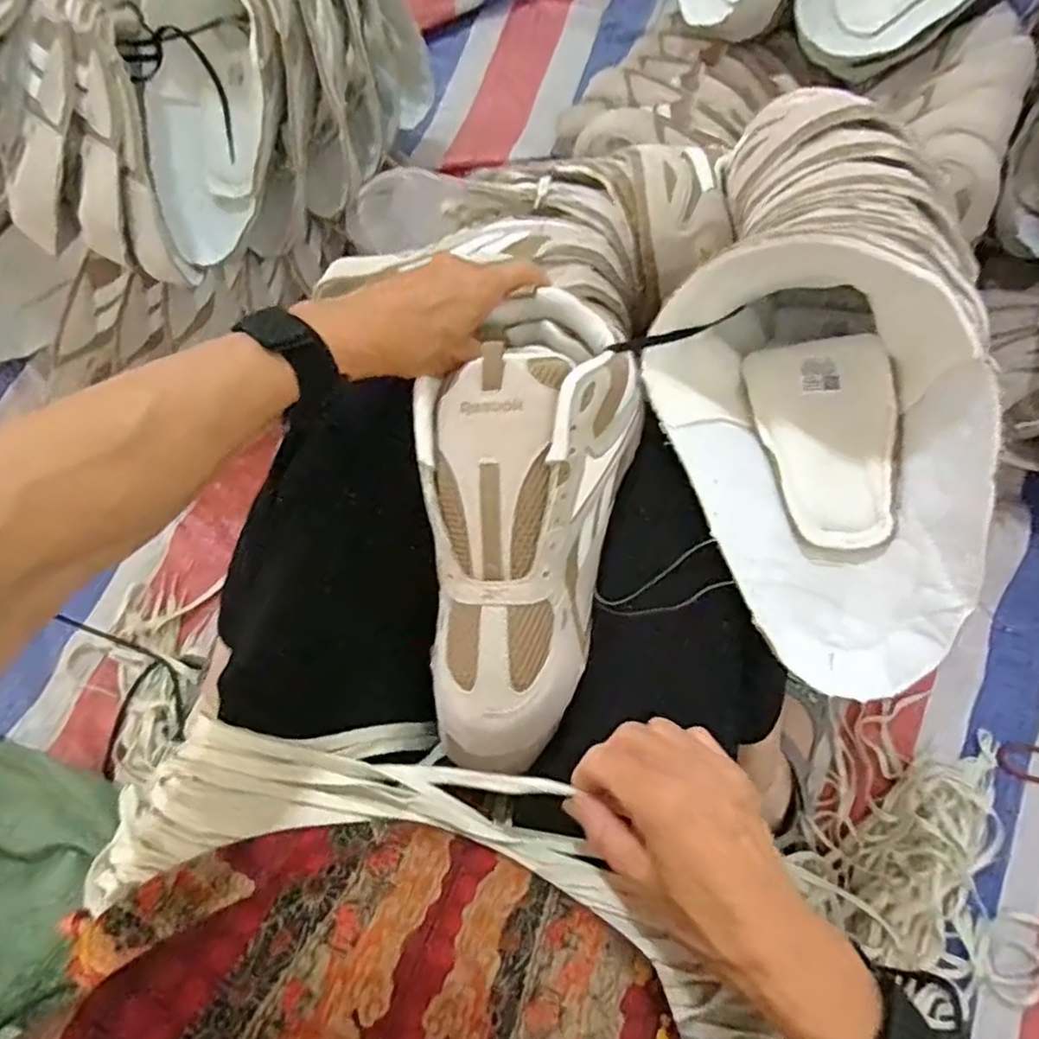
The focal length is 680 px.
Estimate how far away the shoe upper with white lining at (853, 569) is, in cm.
37.5
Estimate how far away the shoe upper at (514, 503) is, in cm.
37.6
